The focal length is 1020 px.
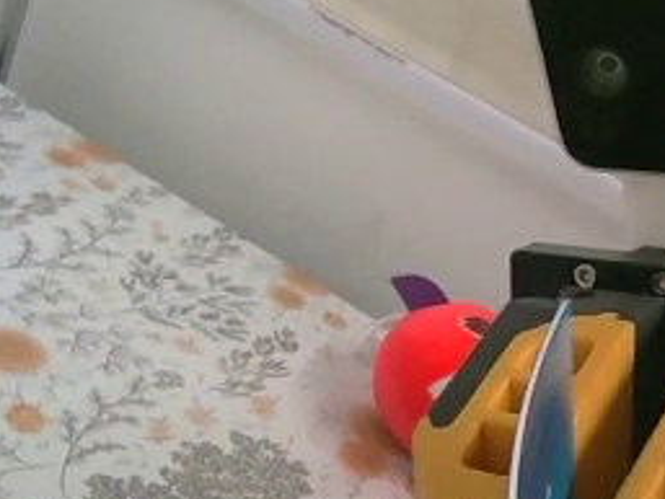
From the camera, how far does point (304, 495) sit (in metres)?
0.551

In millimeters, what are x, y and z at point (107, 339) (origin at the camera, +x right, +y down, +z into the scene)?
(-128, 53, 611)

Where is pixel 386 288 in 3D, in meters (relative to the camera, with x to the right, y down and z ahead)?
(0.047, 0.033, 0.859)

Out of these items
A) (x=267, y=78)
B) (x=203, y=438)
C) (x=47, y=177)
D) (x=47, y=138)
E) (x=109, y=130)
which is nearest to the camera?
(x=203, y=438)

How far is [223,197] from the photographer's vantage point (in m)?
0.911

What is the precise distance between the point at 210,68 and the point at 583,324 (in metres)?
0.752

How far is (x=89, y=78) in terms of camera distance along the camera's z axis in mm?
938

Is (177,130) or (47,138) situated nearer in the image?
(47,138)

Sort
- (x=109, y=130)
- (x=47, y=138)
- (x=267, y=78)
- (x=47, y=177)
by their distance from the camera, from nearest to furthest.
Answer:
(x=47, y=177) < (x=47, y=138) < (x=267, y=78) < (x=109, y=130)

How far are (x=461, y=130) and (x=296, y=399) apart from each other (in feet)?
0.918

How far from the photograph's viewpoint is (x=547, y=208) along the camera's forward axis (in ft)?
2.568

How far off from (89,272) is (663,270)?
1.728 feet

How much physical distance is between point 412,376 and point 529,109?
0.289 m

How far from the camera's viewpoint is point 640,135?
0.179 meters

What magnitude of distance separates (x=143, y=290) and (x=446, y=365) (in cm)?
21.1

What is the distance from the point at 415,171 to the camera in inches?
32.57

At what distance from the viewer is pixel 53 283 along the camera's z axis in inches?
25.29

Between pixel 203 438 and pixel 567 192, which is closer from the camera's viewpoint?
pixel 203 438

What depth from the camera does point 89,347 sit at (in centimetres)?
59.6

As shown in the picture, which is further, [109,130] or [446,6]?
[109,130]

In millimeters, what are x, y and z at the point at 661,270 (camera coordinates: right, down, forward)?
(62, 4, 186)

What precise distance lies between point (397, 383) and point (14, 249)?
253 millimetres

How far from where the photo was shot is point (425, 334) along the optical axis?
59.3cm
